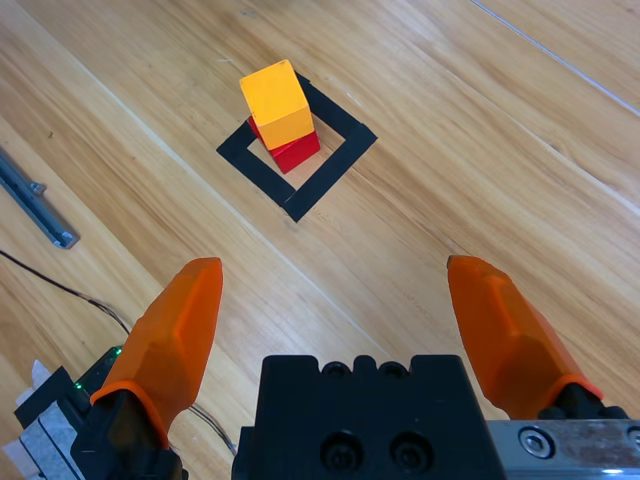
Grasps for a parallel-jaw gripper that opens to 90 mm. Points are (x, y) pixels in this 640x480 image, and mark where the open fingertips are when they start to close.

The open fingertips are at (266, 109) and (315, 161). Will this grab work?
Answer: No

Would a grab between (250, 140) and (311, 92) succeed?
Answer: Yes

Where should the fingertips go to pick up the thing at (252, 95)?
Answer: [[246, 132], [319, 100]]

